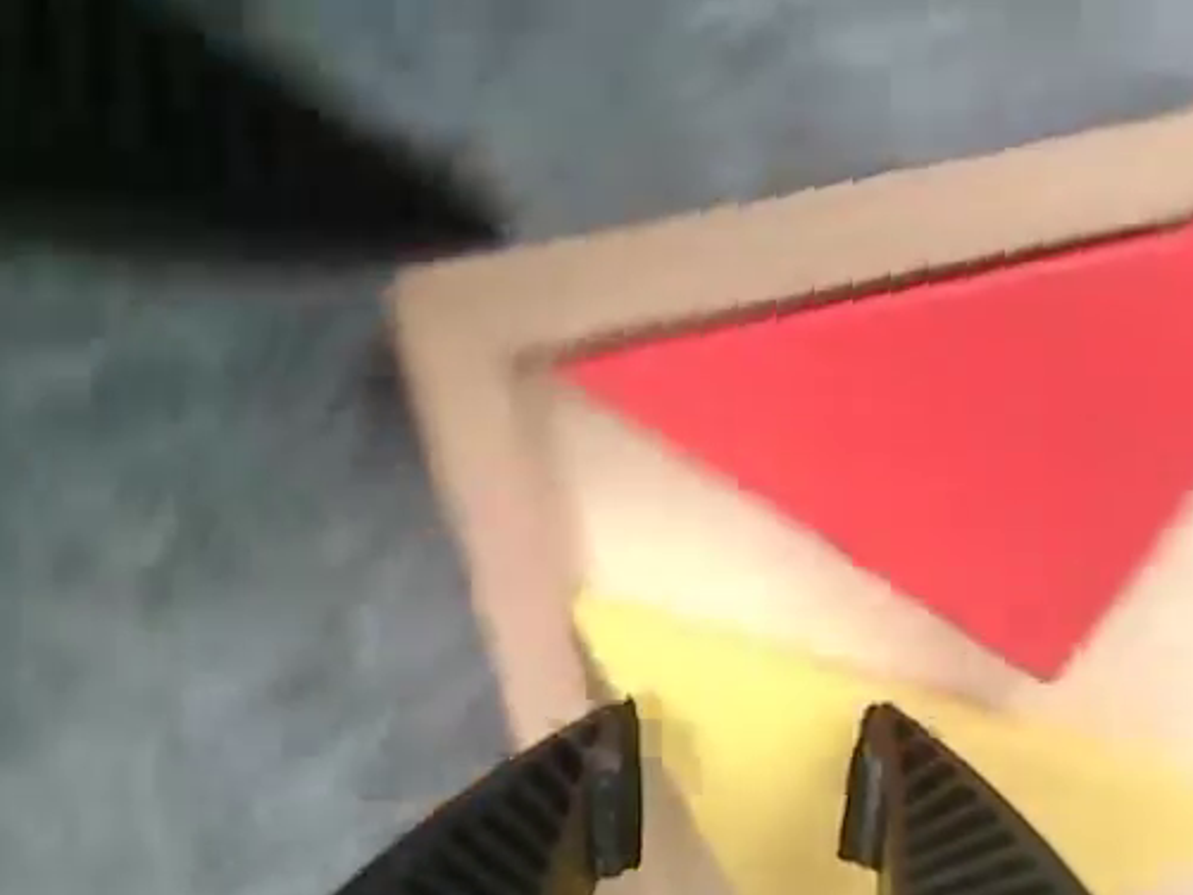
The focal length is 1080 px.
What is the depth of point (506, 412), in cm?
11.8
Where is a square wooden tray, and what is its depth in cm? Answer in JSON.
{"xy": [475, 472], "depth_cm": 11.9}
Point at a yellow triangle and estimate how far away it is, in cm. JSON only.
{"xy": [1058, 805], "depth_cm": 14.1}
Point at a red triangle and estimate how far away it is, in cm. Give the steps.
Pixel: (1010, 448)
Edge pixels: (992, 266), (1076, 645)
Apparent size = sqrt((1076 - 992)^2 + (645 - 266)^2) = 388 px
True size: about 4.6 cm
Depth = focal length * true size / apparent size = 1080 * 4.6 / 388 = 12.8 cm
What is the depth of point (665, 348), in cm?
11.7
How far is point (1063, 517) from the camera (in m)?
0.13
